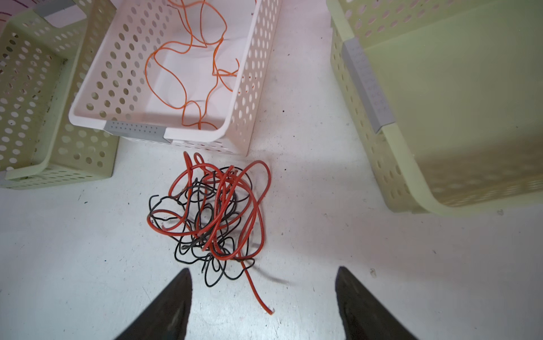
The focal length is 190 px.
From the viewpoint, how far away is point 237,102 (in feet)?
0.592

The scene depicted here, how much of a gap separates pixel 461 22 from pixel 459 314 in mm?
293

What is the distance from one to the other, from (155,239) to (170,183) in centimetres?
6.9

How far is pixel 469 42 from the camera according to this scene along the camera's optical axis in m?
0.217

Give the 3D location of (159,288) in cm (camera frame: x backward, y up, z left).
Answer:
(-22.8, -13.3, 12.1)

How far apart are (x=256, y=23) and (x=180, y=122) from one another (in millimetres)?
164

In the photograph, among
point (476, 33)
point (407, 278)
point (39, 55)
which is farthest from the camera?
point (39, 55)

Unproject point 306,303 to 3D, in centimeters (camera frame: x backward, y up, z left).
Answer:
(-18.8, -12.4, -4.6)

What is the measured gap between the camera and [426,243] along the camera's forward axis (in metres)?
0.178

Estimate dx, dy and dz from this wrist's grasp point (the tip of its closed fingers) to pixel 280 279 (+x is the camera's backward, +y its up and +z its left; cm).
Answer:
(-10.5, -5.8, -2.2)

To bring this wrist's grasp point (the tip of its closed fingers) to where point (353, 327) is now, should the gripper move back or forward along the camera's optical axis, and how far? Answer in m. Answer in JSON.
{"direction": "back", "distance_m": 0.017}

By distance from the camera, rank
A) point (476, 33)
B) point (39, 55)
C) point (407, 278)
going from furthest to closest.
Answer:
point (39, 55) → point (476, 33) → point (407, 278)

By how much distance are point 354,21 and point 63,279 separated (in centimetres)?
48.1

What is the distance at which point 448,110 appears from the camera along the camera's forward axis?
20.3 cm

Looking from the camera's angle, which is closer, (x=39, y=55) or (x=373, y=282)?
(x=373, y=282)

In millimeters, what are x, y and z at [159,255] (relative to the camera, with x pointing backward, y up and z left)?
(-239, -101, 127)

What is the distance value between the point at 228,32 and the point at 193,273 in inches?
13.22

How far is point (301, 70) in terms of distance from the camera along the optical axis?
26.3 centimetres

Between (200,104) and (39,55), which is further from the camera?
(39,55)

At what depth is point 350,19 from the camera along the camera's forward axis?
8.16 inches

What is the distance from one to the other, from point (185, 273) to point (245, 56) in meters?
0.177

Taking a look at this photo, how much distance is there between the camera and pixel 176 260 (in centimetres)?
23.0

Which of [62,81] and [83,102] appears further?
[62,81]

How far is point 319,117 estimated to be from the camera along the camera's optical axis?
0.781 ft

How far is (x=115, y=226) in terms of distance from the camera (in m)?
0.265

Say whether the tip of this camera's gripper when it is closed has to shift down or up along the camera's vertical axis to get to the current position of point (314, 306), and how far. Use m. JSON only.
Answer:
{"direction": "down", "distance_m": 0.075}

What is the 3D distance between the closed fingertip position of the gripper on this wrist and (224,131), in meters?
0.113
